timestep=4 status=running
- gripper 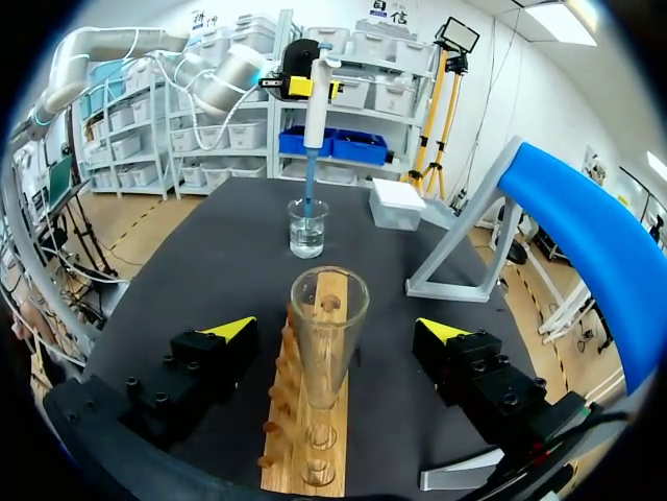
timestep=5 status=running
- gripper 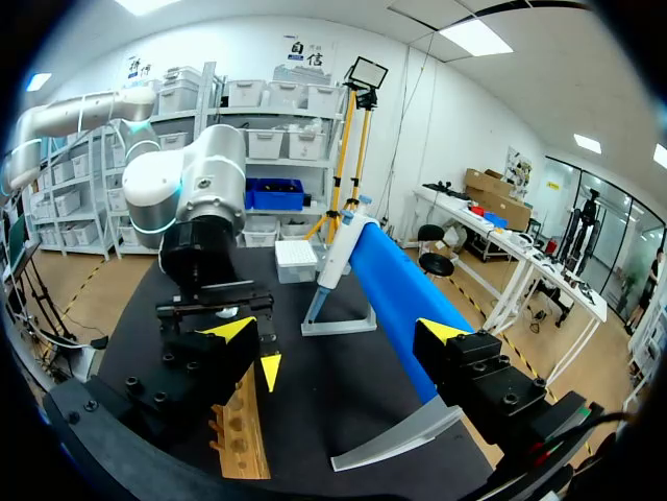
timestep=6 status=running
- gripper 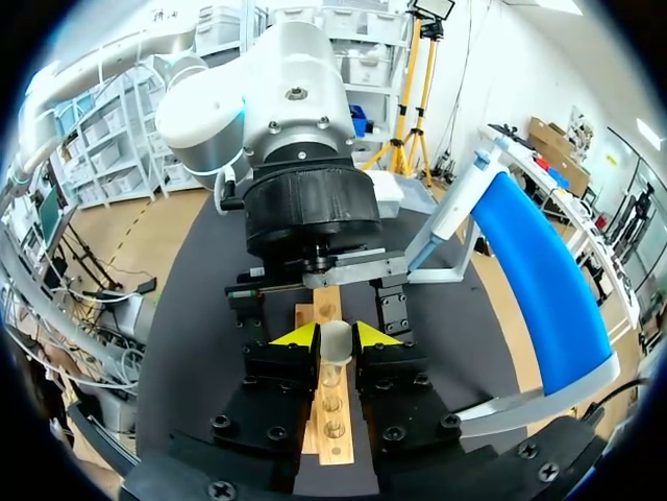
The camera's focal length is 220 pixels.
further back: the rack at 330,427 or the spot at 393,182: the spot at 393,182
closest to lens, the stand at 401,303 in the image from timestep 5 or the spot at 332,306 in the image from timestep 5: the stand at 401,303 in the image from timestep 5
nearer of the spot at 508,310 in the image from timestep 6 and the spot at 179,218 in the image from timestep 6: the spot at 508,310 in the image from timestep 6
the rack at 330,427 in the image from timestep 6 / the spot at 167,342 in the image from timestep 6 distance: 0.32 metres
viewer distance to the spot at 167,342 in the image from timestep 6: 0.28 metres
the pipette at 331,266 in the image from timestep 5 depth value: 0.31 metres
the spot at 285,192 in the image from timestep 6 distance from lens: 0.08 metres
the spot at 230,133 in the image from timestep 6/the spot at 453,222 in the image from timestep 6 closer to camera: the spot at 230,133 in the image from timestep 6
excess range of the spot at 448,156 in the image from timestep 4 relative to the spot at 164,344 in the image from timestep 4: 1.83 metres
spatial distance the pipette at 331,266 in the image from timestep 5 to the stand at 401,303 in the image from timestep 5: 0.14 metres
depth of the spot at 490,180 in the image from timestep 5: 2.54 metres
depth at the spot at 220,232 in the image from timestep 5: 0.17 metres
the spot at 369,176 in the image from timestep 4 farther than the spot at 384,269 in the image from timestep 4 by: 1.70 metres
